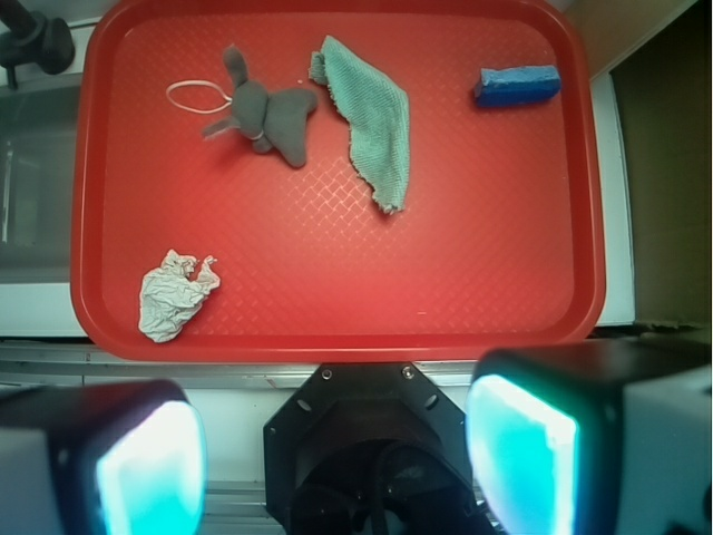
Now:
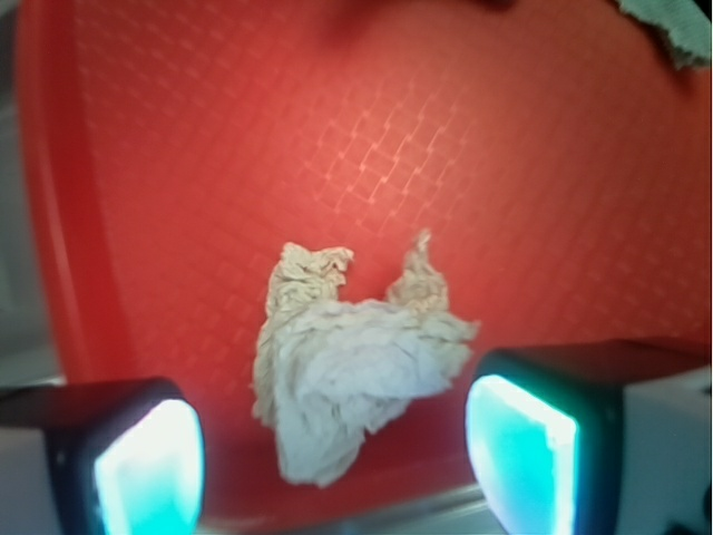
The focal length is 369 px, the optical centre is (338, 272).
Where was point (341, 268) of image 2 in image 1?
[191, 264]
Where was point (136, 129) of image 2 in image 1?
[125, 183]
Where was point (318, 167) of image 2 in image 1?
[197, 220]
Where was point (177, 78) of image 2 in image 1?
[149, 165]
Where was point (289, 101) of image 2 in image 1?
[193, 188]
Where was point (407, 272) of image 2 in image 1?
[201, 271]
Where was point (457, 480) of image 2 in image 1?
[213, 361]
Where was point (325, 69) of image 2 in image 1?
[212, 178]
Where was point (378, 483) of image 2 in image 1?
[180, 353]
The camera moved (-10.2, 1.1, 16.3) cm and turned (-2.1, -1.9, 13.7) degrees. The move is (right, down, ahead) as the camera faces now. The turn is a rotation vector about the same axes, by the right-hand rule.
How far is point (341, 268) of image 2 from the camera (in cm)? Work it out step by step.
Same point in image 1: (191, 264)
Lens distortion: small
With the camera's turn undone = (191, 264) rotated by (2.1, 1.9, -13.7) degrees = (206, 284)
Disparity in x = 206 - 341 = -135 px
Pixels from centre = 206 - 338 = -132 px
Depth = (focal length * move right - pixels from centre * move ahead) / disparity = (369 * (-10.2) - (-132) * 16.3) / (-135) = (-3763.8 - (-2151.6)) / (-135) = -1612.2 / (-135) = 11.9 cm
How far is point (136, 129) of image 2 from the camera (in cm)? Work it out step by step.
Same point in image 1: (125, 183)
Lens distortion: too large to triangulate
Depth by eye ≈ 12.8 cm
